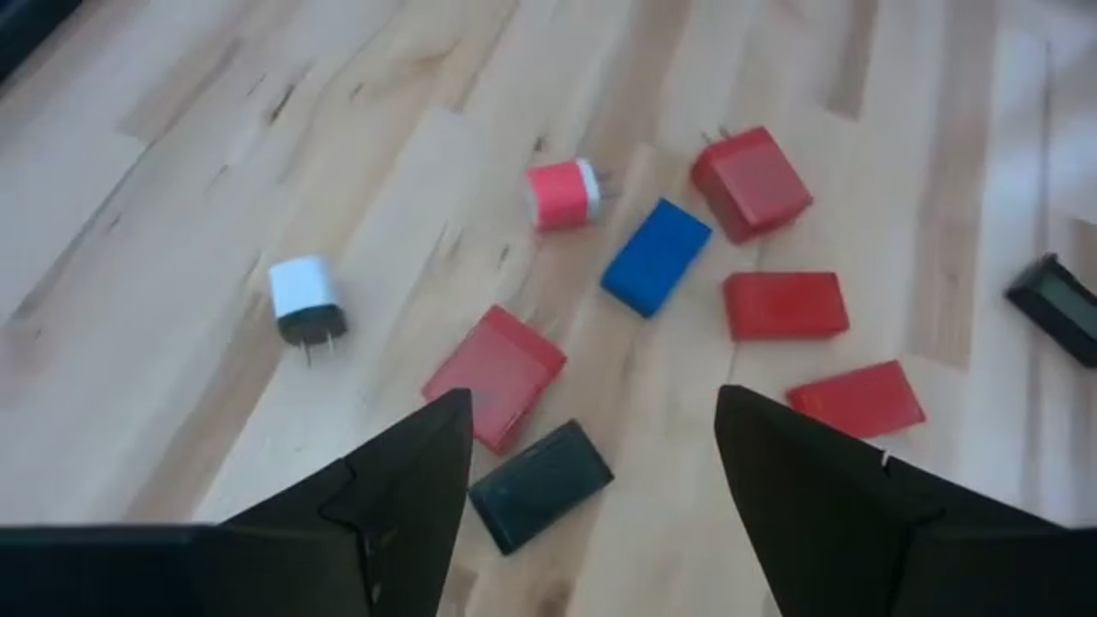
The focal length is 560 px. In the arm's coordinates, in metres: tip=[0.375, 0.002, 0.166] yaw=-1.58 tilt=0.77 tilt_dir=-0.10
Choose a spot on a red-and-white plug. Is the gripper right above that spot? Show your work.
Red-and-white plug: at (563, 194)
Going straight down, the gripper lands at: (545, 496)
Error right in the image ≈ 0.007 m
Error up in the image ≈ 0.152 m
Image right, in the arm's axes = (cos(yaw), sin(yaw)) = (cos(-1.58), sin(-1.58)) = (-0.009, -1.000)
Image up, in the arm's axes = (-sin(yaw), cos(yaw)) = (1.000, -0.009)
Move = error right × image right + error up × image up = 0.007 × (-0.009, -1.000) + 0.152 × (1.000, -0.009) = (0.152, -0.008) m
Target = tip + move = (0.375, 0.002) + (0.152, -0.008) = (0.527, -0.006) m
Distance to move = √(0.152² + (-0.008)²) = 0.152 m
Lined up (within 0.02 m)? 0.152 ≥ 0.02, so no
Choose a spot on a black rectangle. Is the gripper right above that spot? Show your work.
Black rectangle: at (540, 485)
Going straight down, the gripper lands at: (545, 496)
Error right in the image ≈ -0.003 m
Error up in the image ≈ 0.004 m
Image right, in the arm's axes = (cos(yaw), sin(yaw)) = (cos(-1.58), sin(-1.58)) = (-0.009, -1.000)
Image up, in the arm's axes = (-sin(yaw), cos(yaw)) = (1.000, -0.009)
Move = error right × image right + error up × image up = -0.003 × (-0.009, -1.000) + 0.004 × (1.000, -0.009) = (0.004, 0.003) m
Target = tip + move = (0.375, 0.002) + (0.004, 0.003) = (0.379, 0.005) m
Distance to move = √(0.004² + 0.003²) = 0.005 m
Lined up (within 0.02 m)? 0.005 < 0.02, so yes
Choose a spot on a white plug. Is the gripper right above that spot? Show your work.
White plug: at (309, 300)
Going straight down, the gripper lands at: (545, 496)
Error right in the image ≈ -0.113 m
Error up in the image ≈ 0.084 m
Image right, in the arm's axes = (cos(yaw), sin(yaw)) = (cos(-1.58), sin(-1.58)) = (-0.009, -1.000)
Image up, in the arm's axes = (-sin(yaw), cos(yaw)) = (1.000, -0.009)
Move = error right × image right + error up × image up = -0.113 × (-0.009, -1.000) + 0.084 × (1.000, -0.009) = (0.085, 0.112) m
Target = tip + move = (0.375, 0.002) + (0.085, 0.112) = (0.460, 0.114) m
Distance to move = √(0.085² + 0.112²) = 0.141 m
Lined up (within 0.02 m)? 0.141 ≥ 0.02, so no
